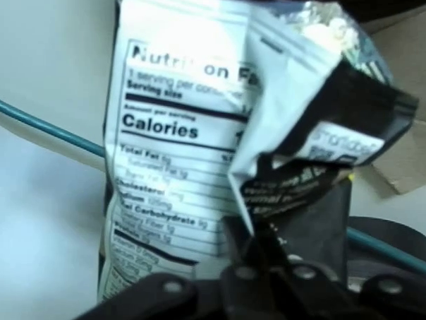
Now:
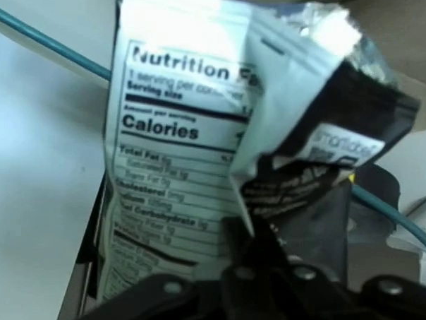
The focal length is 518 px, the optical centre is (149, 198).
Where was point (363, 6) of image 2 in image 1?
hidden
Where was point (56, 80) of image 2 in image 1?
[72, 192]
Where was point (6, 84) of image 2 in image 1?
[23, 201]
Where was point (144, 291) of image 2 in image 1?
on the gripper
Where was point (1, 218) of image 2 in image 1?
out of view
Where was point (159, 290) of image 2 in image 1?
on the gripper
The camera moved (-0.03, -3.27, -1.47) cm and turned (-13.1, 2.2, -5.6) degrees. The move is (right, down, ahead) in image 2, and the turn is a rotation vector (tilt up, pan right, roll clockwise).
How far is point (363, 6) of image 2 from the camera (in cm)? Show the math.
In image 1: hidden, so can't triangulate
Depth ~ 31.2 cm
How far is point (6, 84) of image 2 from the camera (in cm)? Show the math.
In image 1: (23, 201)
Lens distortion: small
Corrected for the turn = (23, 201) rotated by (13.1, -2.2, 5.6) degrees = (4, 66)
Shift in y = 66 - 84 = -18 px
Pixels from centre = 66 - 198 = -132 px
Depth = (focal length * move down - pixels from centre * move ahead) / shift = (518 * (-3.27) - (-132) * (-1.47)) / (-18) = (-1693.86 - 194.04) / (-18) = -1887.9 / (-18) = 104.9 cm
